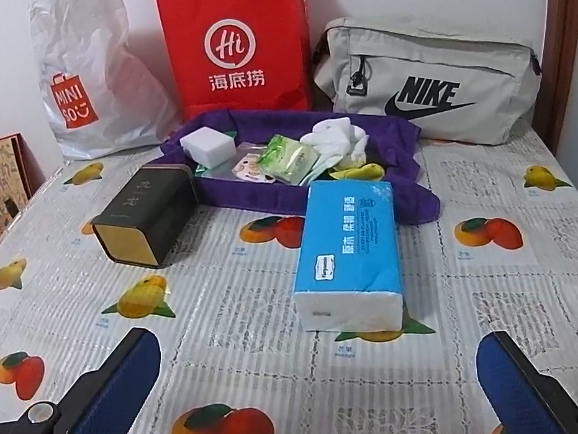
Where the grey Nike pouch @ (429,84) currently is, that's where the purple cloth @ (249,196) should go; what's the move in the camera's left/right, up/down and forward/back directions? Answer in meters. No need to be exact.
right: 0.25, up: 0.18, forward: 0.07
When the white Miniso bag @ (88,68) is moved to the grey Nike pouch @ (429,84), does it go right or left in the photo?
right
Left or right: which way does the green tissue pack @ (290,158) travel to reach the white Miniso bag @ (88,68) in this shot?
left
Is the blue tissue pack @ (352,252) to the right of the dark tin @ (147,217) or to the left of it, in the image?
right
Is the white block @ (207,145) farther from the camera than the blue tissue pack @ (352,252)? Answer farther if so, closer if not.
farther
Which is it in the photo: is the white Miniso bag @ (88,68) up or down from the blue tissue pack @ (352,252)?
up
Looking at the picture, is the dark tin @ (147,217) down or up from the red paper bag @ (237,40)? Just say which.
down
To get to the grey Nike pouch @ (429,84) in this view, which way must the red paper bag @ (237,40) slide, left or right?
right
